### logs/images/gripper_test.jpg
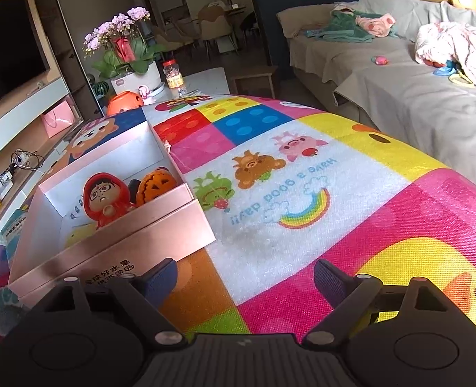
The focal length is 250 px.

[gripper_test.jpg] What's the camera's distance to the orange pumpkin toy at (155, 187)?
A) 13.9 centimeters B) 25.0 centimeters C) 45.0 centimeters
B
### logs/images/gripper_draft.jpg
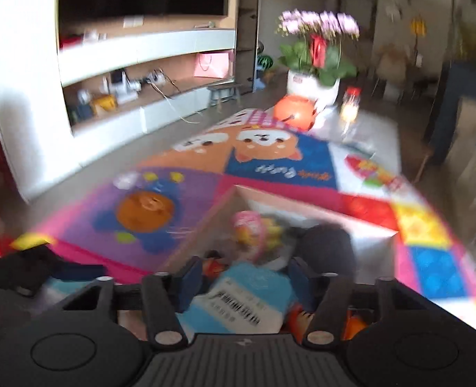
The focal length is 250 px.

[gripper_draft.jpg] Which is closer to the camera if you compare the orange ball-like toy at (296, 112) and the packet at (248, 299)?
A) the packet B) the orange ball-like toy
A
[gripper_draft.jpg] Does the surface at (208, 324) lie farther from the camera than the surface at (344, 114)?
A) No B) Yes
A
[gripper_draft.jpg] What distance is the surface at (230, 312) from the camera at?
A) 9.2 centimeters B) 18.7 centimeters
B
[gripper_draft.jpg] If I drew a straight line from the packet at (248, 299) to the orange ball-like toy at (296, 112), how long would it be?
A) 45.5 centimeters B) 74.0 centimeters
B
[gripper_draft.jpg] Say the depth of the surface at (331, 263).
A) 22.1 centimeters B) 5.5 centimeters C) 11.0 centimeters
A
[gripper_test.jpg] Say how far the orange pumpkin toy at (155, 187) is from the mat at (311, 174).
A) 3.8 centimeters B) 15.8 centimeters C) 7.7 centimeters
B
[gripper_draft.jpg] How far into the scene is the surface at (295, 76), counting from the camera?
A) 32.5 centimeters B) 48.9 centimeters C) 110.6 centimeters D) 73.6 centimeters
C
